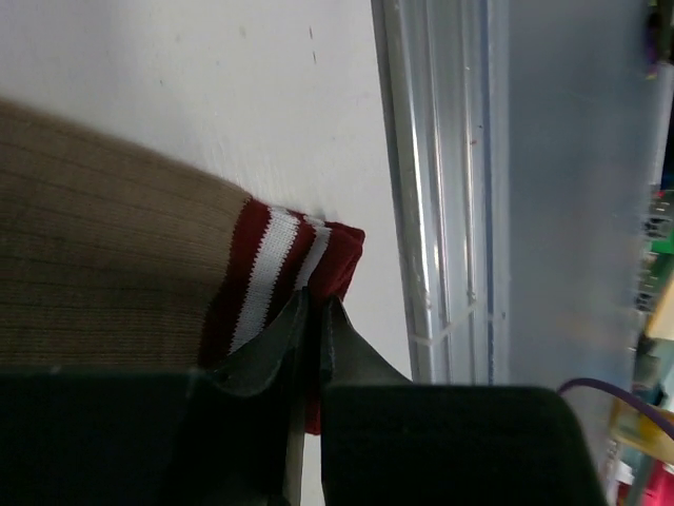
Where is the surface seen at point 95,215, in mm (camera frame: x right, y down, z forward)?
(-61, -10, 104)

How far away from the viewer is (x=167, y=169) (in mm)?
117

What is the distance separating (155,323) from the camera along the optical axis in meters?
0.120

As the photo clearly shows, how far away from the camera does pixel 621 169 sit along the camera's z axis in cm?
43.9

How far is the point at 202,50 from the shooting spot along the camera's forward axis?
0.118 metres

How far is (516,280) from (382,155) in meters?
0.165

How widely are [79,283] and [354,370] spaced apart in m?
0.076

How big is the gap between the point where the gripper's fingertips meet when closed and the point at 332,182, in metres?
0.048

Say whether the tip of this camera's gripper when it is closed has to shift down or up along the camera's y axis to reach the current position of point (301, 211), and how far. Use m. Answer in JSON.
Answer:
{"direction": "up", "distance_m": 0.034}

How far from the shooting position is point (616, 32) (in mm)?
348

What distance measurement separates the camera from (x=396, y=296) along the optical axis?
0.205m

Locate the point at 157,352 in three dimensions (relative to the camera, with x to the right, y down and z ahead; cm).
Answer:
(-5.2, 2.8, 12.0)

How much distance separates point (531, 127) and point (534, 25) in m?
0.058

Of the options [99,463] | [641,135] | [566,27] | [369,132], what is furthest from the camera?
[641,135]

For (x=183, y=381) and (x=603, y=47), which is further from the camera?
(x=603, y=47)

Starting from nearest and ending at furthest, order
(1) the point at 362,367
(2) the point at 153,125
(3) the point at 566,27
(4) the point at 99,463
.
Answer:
(4) the point at 99,463
(1) the point at 362,367
(2) the point at 153,125
(3) the point at 566,27

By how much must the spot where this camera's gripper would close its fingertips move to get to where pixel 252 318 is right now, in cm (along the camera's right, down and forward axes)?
(-2.3, 0.4, -0.8)

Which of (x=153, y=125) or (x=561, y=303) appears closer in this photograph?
(x=153, y=125)

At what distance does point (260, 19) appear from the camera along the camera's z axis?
129 mm

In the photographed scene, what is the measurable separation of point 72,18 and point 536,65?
10.02 inches

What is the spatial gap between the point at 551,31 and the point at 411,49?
14.5 centimetres

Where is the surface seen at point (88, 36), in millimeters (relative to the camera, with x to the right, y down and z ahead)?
(-60, -53, 98)

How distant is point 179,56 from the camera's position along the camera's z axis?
0.114m

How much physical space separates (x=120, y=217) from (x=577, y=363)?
19.48 inches

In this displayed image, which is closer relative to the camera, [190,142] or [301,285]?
[190,142]

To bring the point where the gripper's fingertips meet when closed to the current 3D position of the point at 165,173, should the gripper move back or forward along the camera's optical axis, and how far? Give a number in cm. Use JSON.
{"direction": "back", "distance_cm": 3.3}

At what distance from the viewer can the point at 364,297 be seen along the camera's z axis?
188mm
